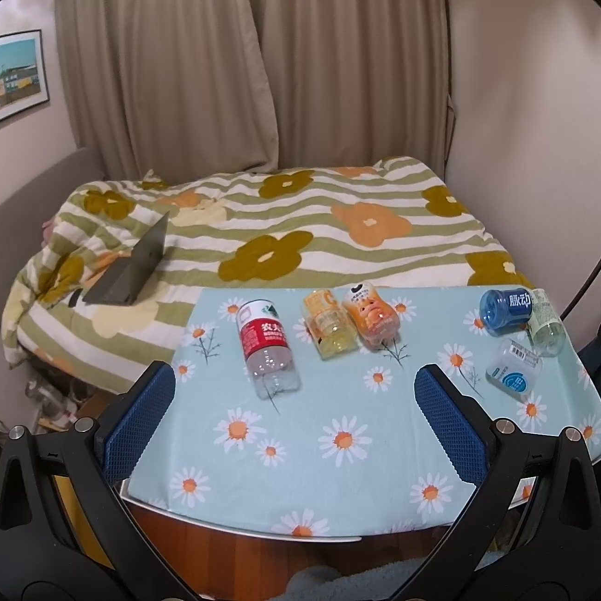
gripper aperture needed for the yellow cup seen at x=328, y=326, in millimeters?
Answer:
58 mm.
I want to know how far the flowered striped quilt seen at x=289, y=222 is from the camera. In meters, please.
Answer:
0.996 m.
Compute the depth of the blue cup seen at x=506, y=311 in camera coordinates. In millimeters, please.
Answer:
364 mm.
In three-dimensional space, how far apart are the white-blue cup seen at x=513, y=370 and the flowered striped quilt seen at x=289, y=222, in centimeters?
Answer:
84.3 cm.
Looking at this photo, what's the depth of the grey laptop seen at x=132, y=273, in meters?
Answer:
0.725 m.
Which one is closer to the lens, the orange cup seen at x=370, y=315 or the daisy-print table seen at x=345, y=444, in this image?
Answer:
The daisy-print table.
